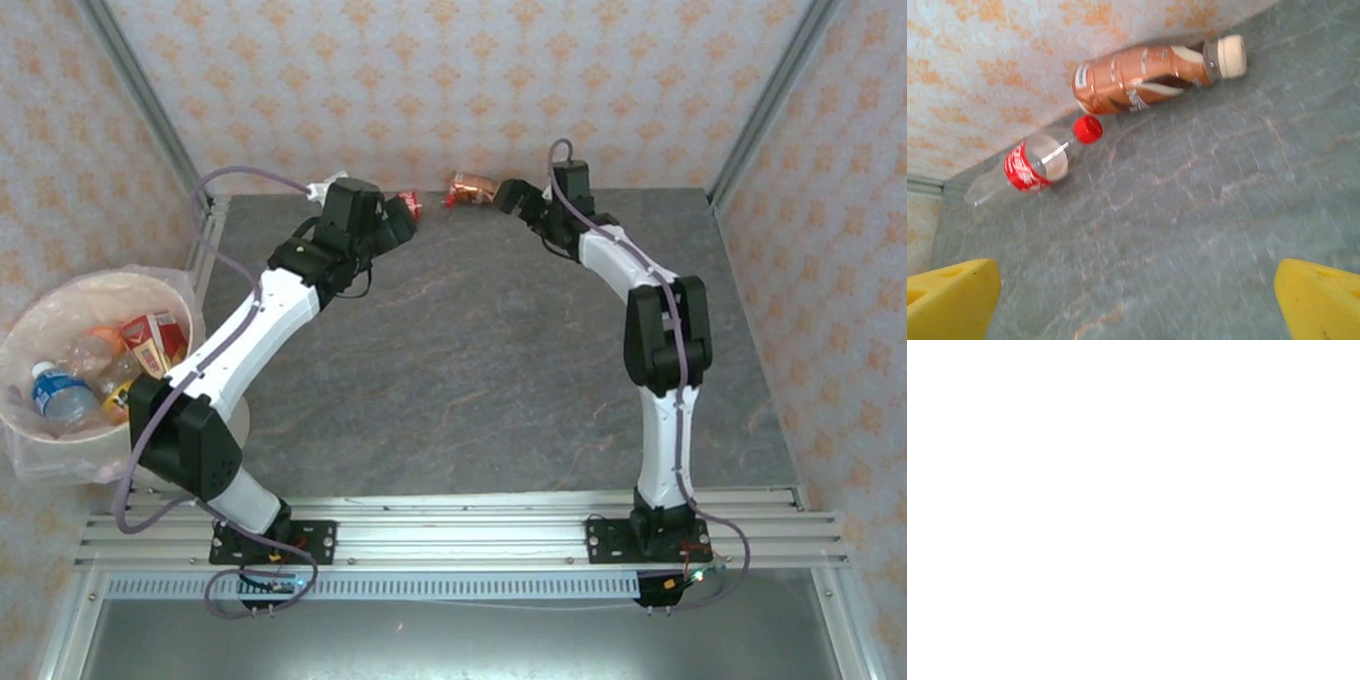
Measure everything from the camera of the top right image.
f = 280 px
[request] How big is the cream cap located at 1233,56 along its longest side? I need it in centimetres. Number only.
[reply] 3.2
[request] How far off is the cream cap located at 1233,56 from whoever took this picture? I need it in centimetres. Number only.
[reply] 21.8
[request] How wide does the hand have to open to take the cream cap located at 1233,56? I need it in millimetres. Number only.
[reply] 21
